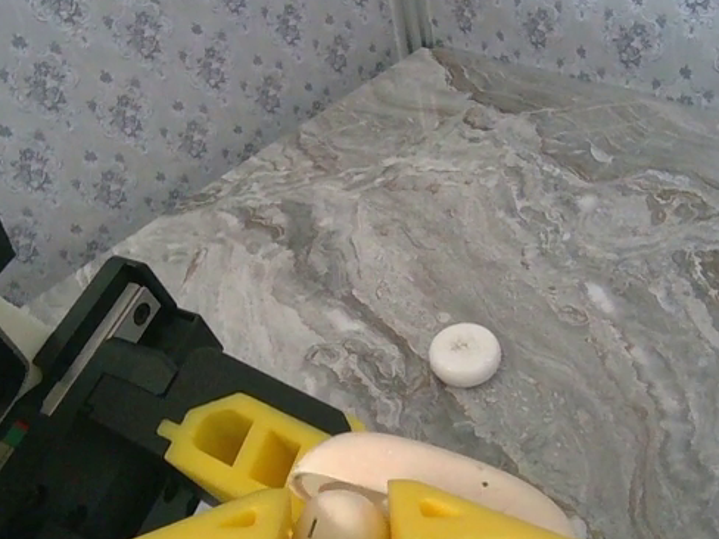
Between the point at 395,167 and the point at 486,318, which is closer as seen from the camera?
the point at 486,318

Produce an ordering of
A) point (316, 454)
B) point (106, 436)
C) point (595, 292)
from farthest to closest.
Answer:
point (595, 292) → point (106, 436) → point (316, 454)

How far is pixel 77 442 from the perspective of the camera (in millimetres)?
118

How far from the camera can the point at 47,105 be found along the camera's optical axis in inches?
22.85

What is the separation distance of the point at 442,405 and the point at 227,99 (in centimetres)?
48.8

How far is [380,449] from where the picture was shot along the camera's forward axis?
0.325ft

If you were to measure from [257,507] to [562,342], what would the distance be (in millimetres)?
366

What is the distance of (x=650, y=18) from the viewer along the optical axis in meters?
0.59

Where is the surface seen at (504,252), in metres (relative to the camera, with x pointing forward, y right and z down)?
(0.487, 0.120, -0.014)

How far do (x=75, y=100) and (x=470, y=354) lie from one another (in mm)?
485

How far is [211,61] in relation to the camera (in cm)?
67.7

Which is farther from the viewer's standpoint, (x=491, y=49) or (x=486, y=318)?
(x=491, y=49)

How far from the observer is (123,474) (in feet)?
0.42

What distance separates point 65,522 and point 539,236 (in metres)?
0.44

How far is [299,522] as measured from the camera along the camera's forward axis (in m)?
0.08

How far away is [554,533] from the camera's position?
0.07m

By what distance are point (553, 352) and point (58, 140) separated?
532 millimetres

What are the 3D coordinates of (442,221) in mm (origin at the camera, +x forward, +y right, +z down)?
(533, 75, -43)

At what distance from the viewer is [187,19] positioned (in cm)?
63.8

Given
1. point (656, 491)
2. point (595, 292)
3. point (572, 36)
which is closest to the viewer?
point (656, 491)

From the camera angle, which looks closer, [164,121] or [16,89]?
[16,89]

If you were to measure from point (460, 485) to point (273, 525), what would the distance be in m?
0.03

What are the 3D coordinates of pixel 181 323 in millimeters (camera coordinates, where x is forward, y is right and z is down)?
(154, -48, 15)
